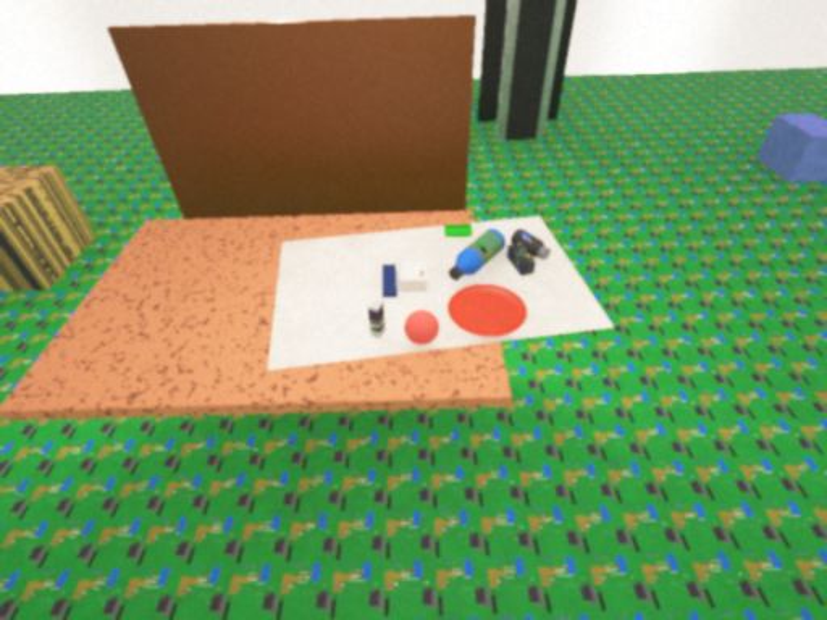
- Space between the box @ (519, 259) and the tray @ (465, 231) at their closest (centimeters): 11.4 centimeters
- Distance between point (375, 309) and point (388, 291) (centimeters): 14.6 centimeters
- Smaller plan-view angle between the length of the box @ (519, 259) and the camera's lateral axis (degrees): 74°
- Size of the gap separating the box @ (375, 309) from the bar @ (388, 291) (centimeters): 9.1 centimeters
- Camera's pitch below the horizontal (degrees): 42°
